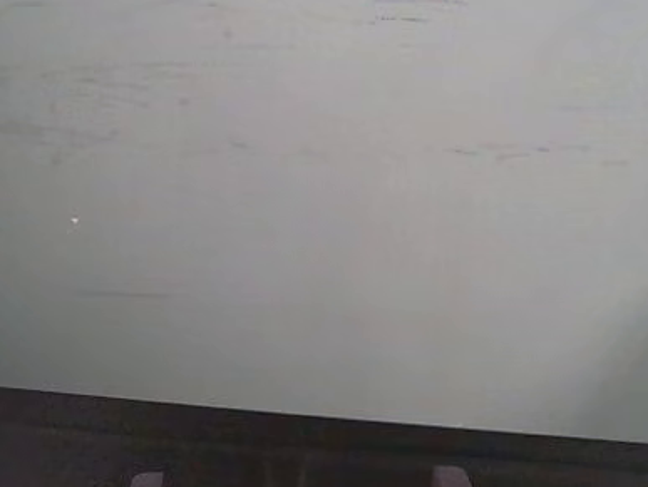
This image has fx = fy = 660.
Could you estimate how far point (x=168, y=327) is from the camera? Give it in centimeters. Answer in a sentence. The camera sees point (x=168, y=327) at a depth of 77 centimeters.
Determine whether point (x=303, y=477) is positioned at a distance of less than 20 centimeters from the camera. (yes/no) no
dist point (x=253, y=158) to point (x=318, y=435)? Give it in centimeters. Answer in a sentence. As the crow flies, point (x=253, y=158) to point (x=318, y=435) is 35 centimeters.
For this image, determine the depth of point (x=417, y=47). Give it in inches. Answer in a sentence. The range from the camera to point (x=417, y=47) is 26 inches.
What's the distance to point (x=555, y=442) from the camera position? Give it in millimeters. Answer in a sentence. Point (x=555, y=442) has a depth from the camera of 452 millimeters.
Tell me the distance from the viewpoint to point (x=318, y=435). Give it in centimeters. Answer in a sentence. Point (x=318, y=435) appears at a camera distance of 44 centimeters.
